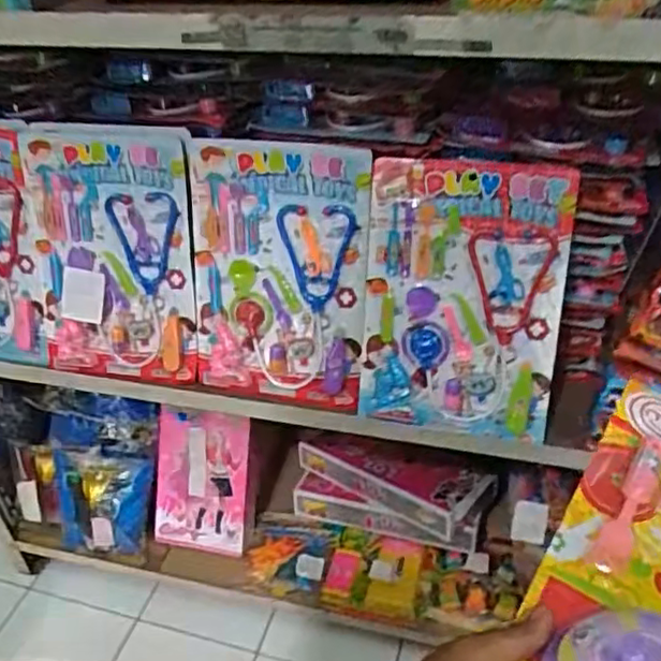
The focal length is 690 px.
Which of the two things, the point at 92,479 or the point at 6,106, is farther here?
the point at 92,479

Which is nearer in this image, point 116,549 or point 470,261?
point 470,261

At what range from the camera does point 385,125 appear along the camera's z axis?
3.161 ft

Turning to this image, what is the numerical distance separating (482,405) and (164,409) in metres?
0.81

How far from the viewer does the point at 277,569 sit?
4.840ft

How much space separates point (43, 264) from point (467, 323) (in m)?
0.76

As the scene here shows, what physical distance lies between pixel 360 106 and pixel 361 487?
2.827 feet

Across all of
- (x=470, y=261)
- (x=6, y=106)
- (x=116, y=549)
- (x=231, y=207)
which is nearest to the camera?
(x=470, y=261)

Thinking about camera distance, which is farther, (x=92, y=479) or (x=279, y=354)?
(x=92, y=479)

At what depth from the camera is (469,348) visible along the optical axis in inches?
39.67

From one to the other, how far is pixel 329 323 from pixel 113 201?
422mm

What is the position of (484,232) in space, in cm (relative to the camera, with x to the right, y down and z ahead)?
(21.5, -13.7, 96.0)

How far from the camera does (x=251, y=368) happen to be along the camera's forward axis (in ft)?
3.77

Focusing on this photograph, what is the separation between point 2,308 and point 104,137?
41.0cm

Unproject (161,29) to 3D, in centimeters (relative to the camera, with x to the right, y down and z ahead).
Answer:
(-20.9, -37.2, 85.3)

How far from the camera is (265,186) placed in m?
1.06

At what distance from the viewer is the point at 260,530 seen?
162.1 centimetres

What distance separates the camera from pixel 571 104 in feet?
3.05

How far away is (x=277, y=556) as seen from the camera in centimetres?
150.3

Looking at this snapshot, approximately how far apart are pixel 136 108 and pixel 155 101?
4.6 centimetres

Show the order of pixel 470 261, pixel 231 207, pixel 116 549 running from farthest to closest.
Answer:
pixel 116 549 > pixel 231 207 > pixel 470 261

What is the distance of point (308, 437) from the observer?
158.9 cm

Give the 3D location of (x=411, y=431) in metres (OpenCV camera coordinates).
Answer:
(0.125, 0.157, 1.060)
